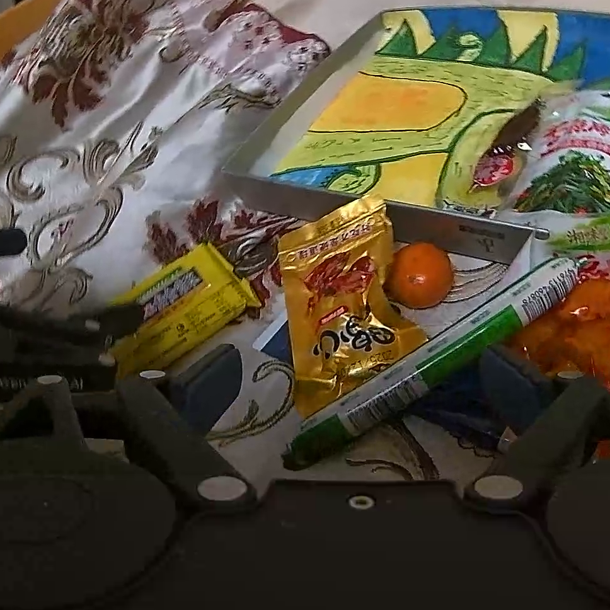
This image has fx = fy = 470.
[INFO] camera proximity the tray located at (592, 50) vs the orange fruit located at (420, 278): the orange fruit
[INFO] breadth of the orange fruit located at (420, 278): 3.2 cm
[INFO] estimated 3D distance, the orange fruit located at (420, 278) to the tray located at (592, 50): 25.8 cm
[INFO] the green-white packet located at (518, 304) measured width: 1.6 cm
